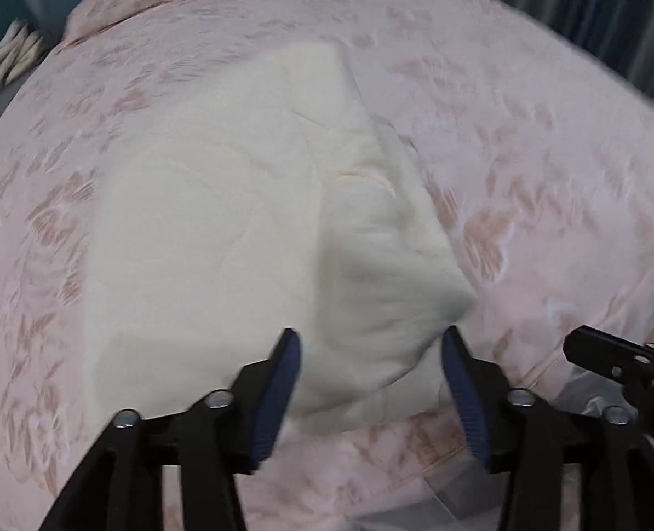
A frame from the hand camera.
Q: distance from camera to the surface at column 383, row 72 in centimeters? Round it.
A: 47 cm.
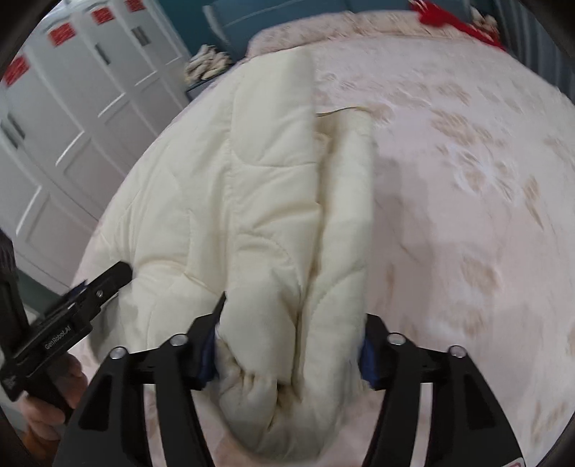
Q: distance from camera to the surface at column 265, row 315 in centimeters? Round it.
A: 9 cm.
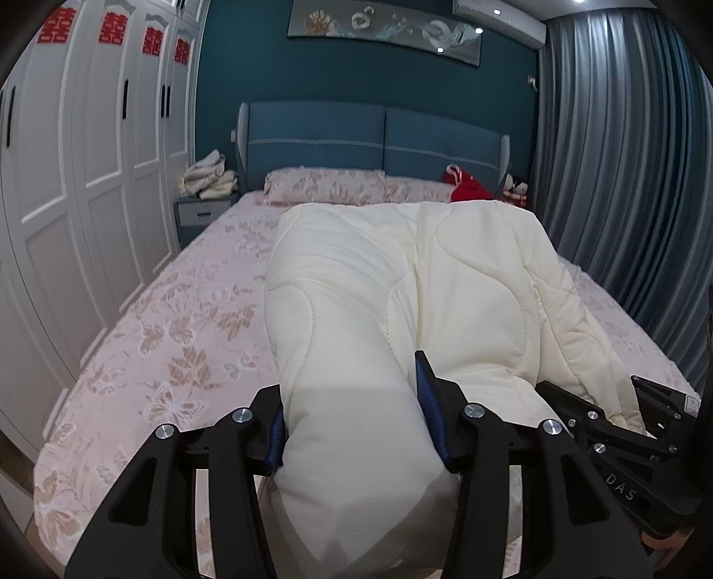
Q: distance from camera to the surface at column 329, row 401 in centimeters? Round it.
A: 8 cm.
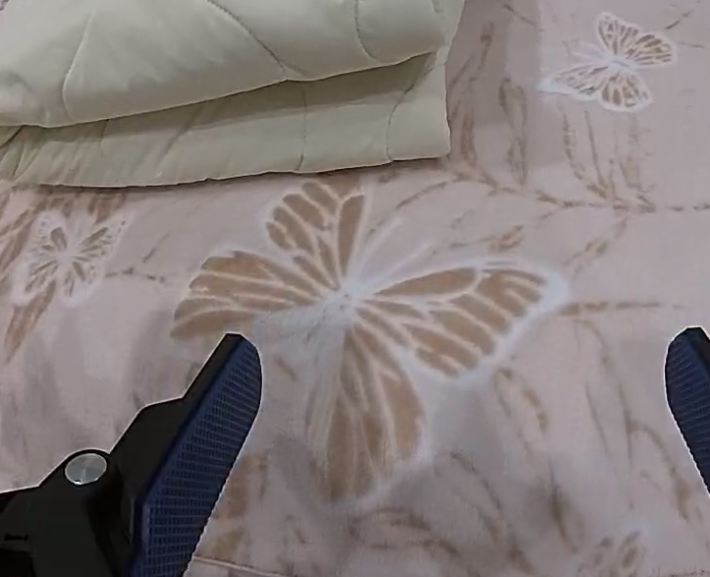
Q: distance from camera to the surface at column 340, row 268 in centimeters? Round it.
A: 25 cm.
